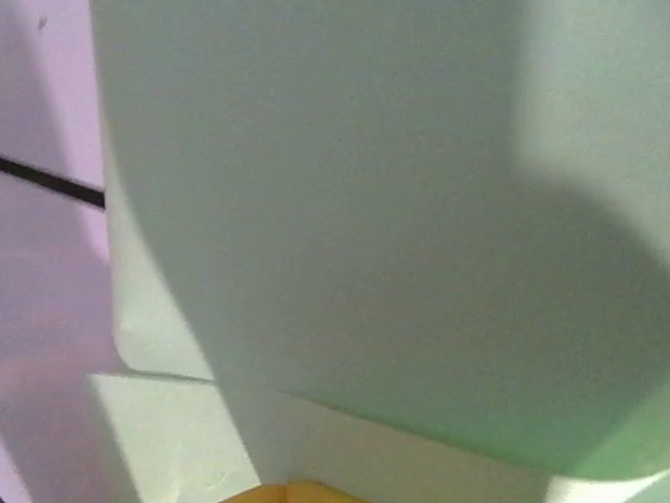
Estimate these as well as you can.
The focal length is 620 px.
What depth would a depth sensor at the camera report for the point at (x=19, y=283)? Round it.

14 cm

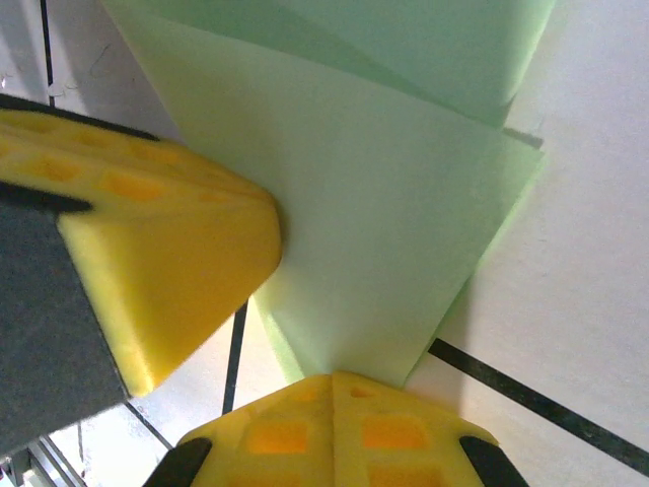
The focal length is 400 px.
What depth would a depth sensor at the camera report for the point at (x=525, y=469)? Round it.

7 cm

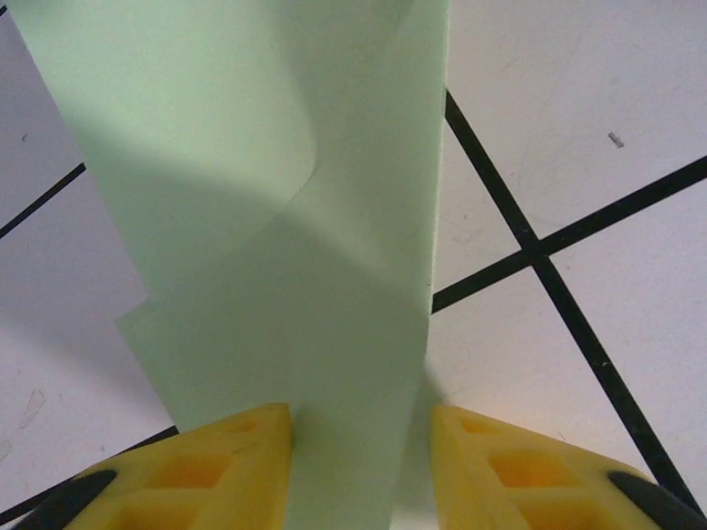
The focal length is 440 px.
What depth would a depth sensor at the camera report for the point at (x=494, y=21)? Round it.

10 cm

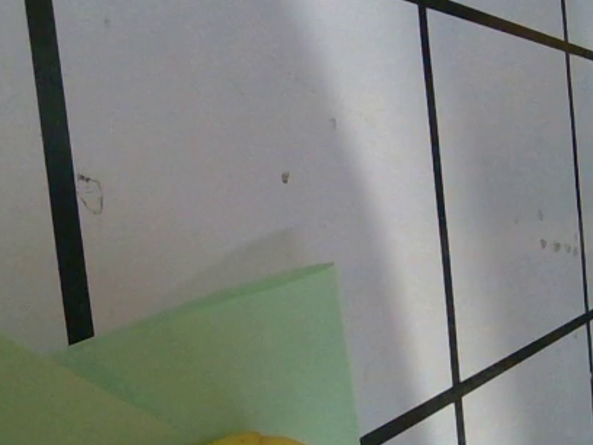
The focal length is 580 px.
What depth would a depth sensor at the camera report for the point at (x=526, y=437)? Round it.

18 cm

